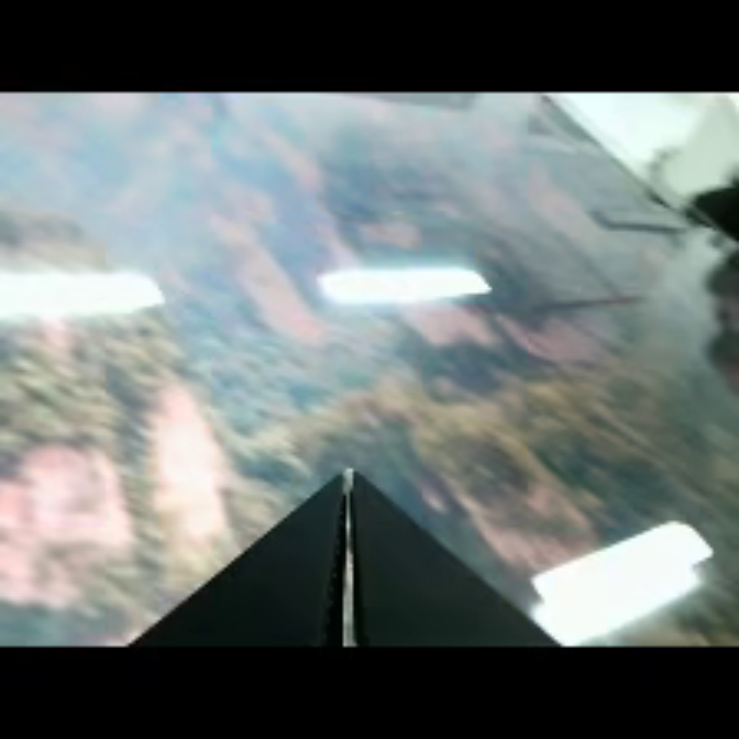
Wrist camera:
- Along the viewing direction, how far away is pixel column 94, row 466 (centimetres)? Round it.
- Pixel column 94, row 466 sits about 40 cm away.
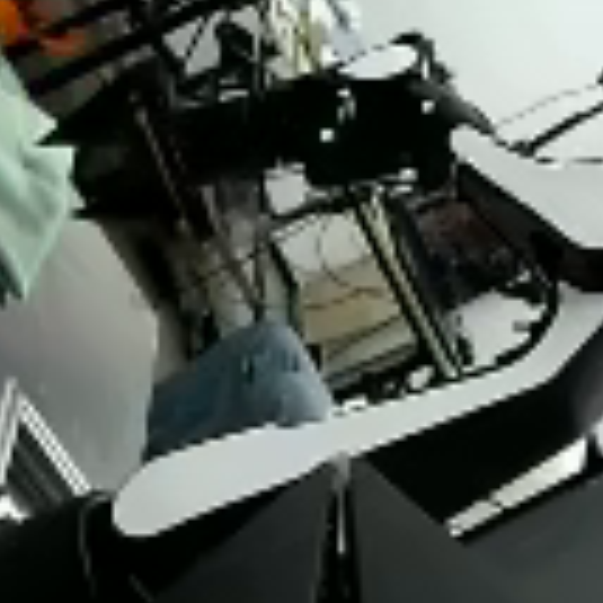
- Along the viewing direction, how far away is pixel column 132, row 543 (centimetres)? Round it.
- Pixel column 132, row 543 sits about 67 cm away.
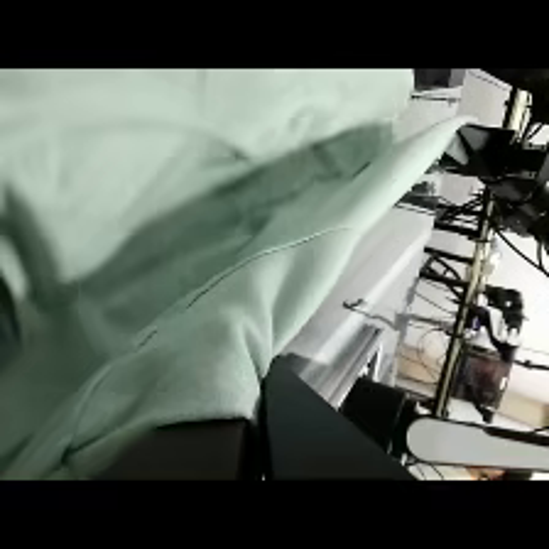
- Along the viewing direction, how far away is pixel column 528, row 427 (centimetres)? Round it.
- Pixel column 528, row 427 sits about 431 cm away.
